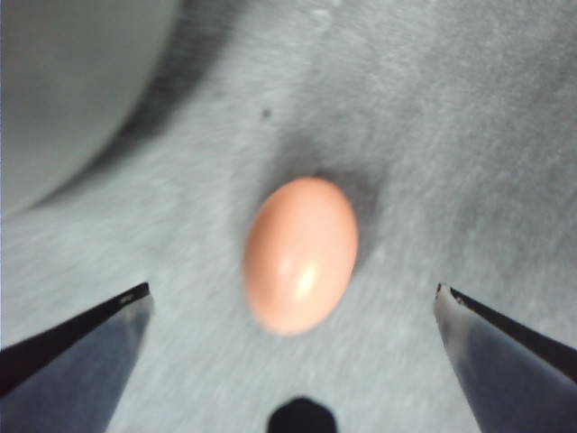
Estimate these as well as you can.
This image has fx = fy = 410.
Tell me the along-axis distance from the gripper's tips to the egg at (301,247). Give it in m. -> Estimated 0.017 metres.
